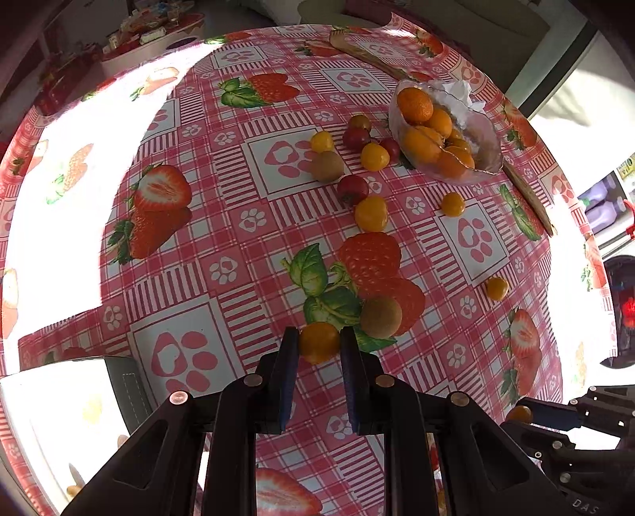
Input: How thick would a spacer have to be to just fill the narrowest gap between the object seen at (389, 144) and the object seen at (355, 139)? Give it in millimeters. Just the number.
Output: 9
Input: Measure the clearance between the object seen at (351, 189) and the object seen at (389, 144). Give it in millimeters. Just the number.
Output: 48
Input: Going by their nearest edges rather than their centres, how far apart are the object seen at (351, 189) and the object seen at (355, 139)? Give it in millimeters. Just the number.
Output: 41
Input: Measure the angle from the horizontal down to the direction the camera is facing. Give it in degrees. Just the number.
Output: 69
